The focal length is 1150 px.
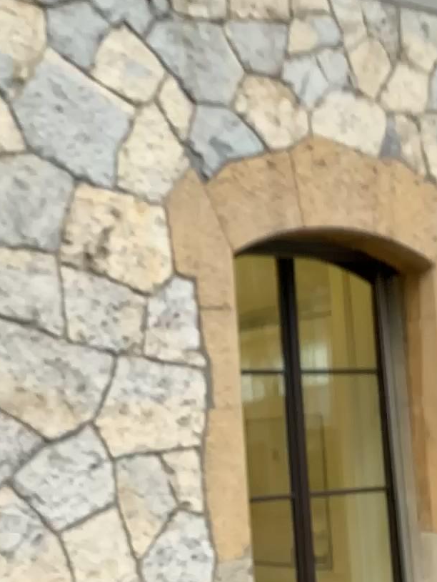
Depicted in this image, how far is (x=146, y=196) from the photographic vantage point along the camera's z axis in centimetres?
490

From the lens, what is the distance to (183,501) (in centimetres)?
479

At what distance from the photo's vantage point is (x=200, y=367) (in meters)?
4.92

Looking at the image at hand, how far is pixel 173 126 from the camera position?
16.5 ft

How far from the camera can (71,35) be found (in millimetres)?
4774

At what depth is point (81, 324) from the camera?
4605 millimetres

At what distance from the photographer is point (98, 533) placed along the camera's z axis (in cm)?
451

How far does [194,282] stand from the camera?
4.98 m
